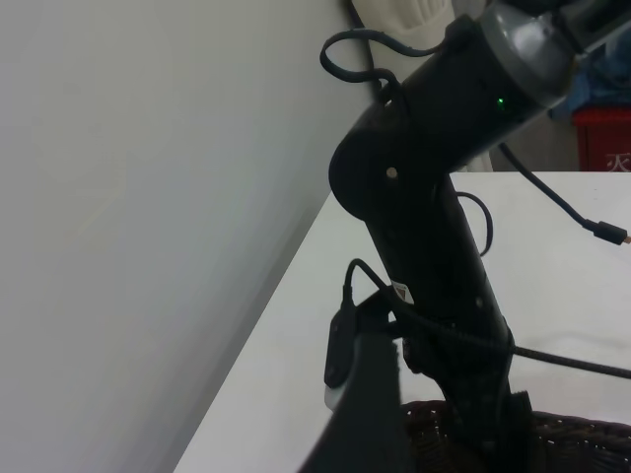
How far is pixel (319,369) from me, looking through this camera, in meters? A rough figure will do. 0.73 meters
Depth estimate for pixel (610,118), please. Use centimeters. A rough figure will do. 137 centimeters
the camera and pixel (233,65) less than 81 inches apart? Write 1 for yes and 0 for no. 1
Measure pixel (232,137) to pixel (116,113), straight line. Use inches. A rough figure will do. 8 inches
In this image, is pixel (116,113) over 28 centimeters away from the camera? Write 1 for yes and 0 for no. 1
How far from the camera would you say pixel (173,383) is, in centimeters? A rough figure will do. 77 centimeters
